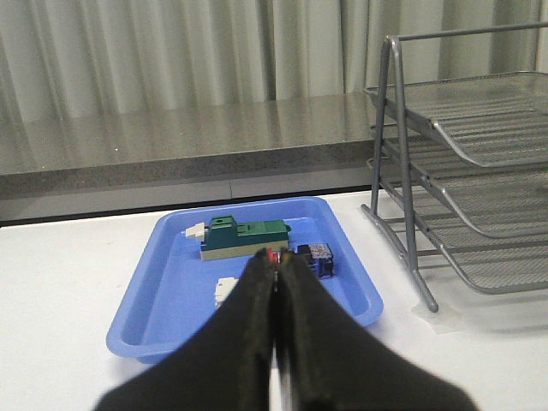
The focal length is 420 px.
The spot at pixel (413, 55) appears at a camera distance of 1.306m.
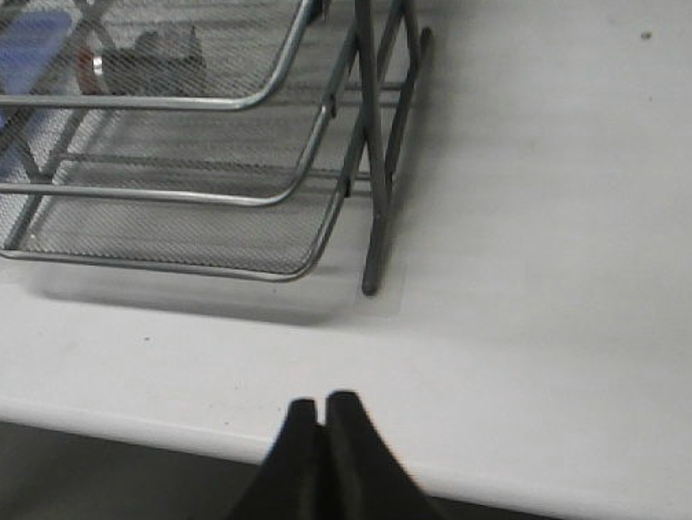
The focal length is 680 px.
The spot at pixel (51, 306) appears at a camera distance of 0.478m.
